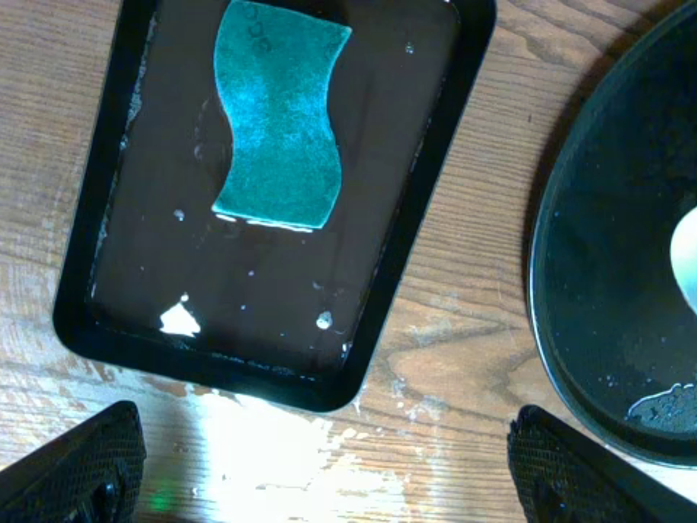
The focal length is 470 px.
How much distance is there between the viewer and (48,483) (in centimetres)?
6.3

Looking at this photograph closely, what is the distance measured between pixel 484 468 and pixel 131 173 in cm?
33.7

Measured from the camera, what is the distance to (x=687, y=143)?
1.079 feet

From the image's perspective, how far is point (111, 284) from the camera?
289mm

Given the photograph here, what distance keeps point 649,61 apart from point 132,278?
35.8 centimetres

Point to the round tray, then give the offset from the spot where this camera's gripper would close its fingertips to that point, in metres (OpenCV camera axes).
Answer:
(614, 262), offset (0.194, -0.033, 0.247)

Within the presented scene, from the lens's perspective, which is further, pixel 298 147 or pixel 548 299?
pixel 548 299

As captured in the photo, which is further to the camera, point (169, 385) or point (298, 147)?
point (169, 385)

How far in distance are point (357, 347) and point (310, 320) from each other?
37 mm

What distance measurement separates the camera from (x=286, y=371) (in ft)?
1.060

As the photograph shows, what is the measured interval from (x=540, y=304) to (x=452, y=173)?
0.112 meters

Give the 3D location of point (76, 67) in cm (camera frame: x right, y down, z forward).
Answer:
(-15.7, -11.1, 26.2)

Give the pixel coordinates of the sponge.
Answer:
(282, 116)

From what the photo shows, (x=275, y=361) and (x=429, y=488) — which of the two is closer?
(x=275, y=361)

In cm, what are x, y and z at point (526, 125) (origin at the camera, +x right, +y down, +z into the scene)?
(11.7, -8.9, 31.6)

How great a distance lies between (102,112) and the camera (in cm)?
23.9

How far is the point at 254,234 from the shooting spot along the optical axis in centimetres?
29.8

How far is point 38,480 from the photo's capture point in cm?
6.1

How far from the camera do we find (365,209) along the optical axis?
1.004 feet
